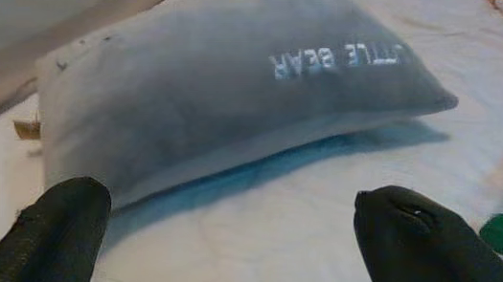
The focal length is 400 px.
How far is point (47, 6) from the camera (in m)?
0.698
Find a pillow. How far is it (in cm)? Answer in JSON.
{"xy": [193, 90], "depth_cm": 34.0}
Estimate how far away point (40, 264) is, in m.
0.064
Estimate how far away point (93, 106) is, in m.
0.334
